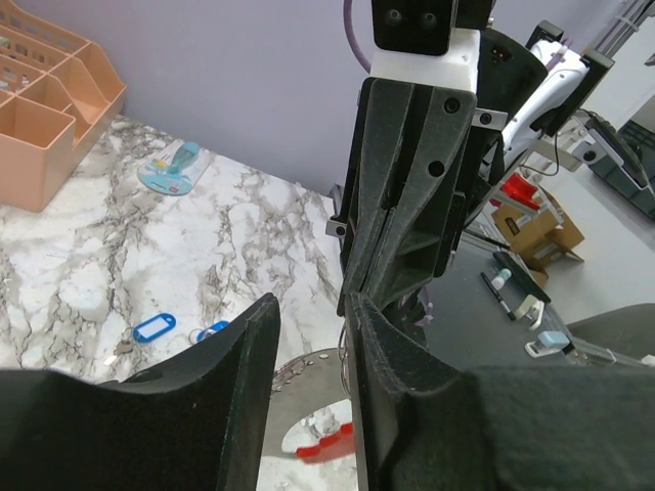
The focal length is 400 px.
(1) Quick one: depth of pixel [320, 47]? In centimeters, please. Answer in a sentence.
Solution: It's 68.0 cm away.
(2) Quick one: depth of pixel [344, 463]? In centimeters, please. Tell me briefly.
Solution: 41.4 cm, roughly.
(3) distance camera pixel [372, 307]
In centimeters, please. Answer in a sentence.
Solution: Its depth is about 12.3 cm.
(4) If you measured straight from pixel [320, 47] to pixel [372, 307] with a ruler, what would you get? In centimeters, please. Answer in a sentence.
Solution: The distance is about 66.5 cm.
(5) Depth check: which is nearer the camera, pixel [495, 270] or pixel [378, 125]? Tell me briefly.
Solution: Looks like pixel [378, 125].
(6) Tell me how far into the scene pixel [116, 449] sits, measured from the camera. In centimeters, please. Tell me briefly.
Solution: 4.1 cm or so.
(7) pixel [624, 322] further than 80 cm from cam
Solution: Yes
